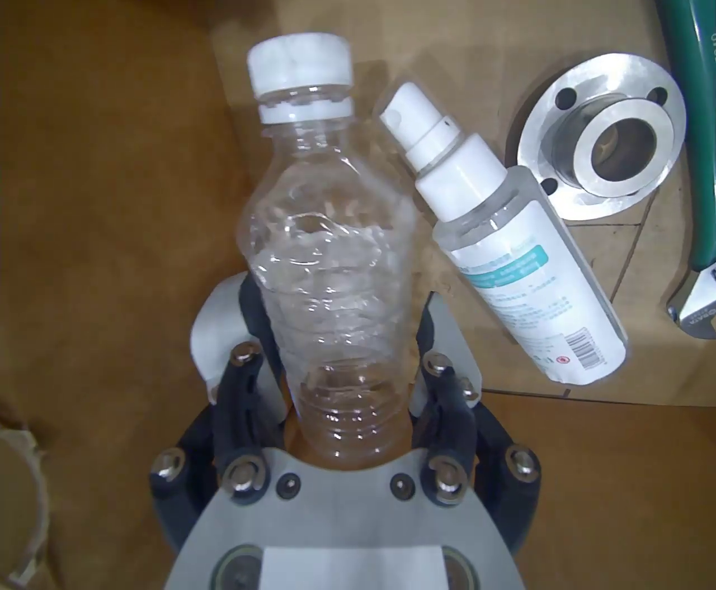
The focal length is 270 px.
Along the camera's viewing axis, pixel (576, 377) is 10.9 centimeters out.
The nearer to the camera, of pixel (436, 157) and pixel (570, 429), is pixel (436, 157).
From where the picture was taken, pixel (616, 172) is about 9.4 centimeters away.
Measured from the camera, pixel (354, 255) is 9.2 centimeters away.
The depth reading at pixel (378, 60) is 9.9 centimeters.
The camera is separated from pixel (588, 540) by 10.9 centimeters.
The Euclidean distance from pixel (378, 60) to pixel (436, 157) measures 4.8 centimeters.
